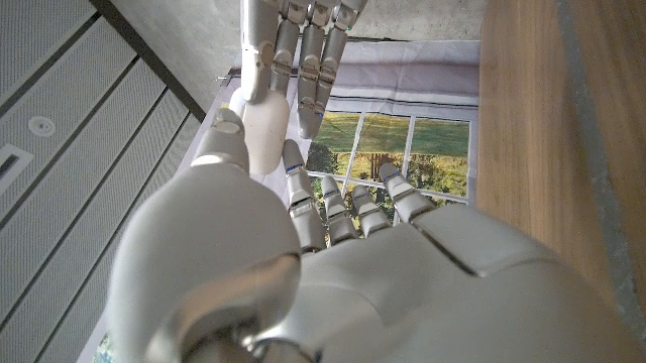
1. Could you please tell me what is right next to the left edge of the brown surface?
A pale sheet with a window scene
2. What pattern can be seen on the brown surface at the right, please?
Wood grain
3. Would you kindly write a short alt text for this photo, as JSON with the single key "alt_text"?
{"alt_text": "Metallic robot hands with jointed fingers in front of a pale sheet showing a window scene, with a brown wooden surface on the right and grey panels on the left."}
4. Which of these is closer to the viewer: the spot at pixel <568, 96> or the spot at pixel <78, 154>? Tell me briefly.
The spot at pixel <568, 96>, I think.
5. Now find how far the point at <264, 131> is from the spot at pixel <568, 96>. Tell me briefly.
Best guess: 34.0 centimetres.
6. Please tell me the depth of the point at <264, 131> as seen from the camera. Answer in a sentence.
I'd say 15.9 centimetres.
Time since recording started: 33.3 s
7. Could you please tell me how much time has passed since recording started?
33.3 seconds have passed since recording started.
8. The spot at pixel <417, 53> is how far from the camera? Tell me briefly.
Roughly 66.2 centimetres from the viewpoint.
